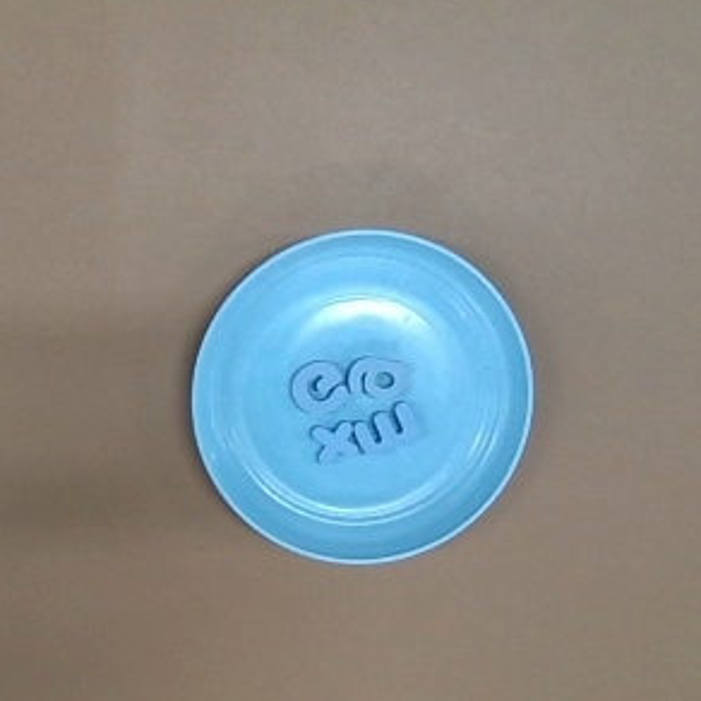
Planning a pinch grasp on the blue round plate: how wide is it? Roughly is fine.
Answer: 20 centimetres
